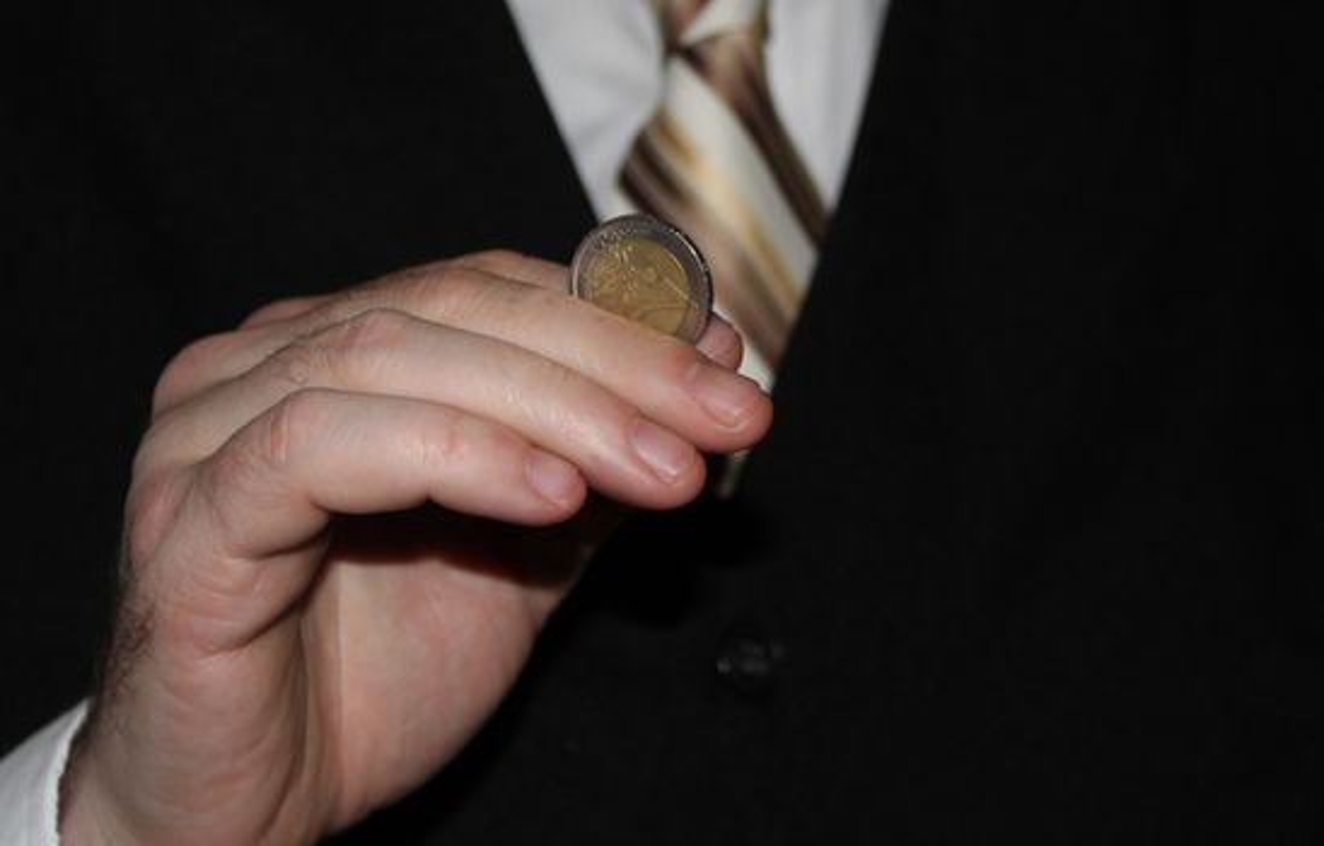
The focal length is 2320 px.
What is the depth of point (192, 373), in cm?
43.4
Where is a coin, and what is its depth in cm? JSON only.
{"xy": [646, 274], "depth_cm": 40.6}
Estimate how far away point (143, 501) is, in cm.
41.4
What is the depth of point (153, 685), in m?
0.418
